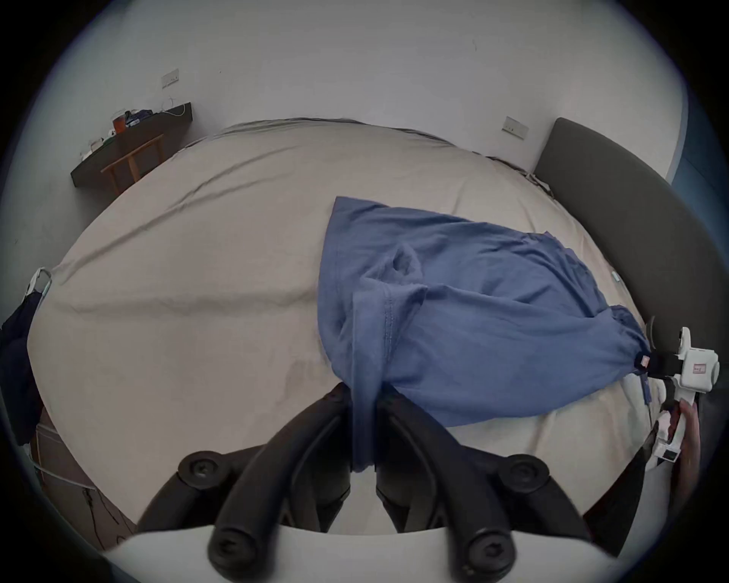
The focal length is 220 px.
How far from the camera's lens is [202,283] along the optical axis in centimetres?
22.2

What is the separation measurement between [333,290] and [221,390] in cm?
15.5

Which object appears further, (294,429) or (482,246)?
(482,246)

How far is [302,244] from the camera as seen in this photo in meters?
0.285

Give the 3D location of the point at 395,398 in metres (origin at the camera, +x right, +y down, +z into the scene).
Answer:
(0.014, 0.048, 0.089)

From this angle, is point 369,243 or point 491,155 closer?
point 369,243

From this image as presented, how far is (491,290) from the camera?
27.4 cm

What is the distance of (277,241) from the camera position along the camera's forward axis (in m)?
0.283

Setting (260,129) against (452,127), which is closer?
(260,129)

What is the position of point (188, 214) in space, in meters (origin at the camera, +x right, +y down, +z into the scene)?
(-0.339, -0.150, 0.306)

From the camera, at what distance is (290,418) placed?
157 mm

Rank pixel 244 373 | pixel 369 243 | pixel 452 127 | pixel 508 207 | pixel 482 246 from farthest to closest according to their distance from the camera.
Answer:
pixel 452 127
pixel 508 207
pixel 482 246
pixel 369 243
pixel 244 373

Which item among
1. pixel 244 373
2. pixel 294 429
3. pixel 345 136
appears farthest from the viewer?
pixel 345 136

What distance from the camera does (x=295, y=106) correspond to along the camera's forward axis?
0.864 m

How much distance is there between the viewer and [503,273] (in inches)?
12.01

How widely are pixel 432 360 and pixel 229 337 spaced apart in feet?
0.666

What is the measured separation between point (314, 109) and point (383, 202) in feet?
3.356

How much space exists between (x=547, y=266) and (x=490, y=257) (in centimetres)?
15.7

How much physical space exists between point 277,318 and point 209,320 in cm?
8.1

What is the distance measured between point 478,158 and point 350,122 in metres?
0.712

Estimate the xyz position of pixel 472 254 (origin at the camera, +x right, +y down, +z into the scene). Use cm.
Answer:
(17.6, -6.2, 32.0)

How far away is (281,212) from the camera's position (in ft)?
1.074

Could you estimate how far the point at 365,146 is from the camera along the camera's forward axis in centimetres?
63.0
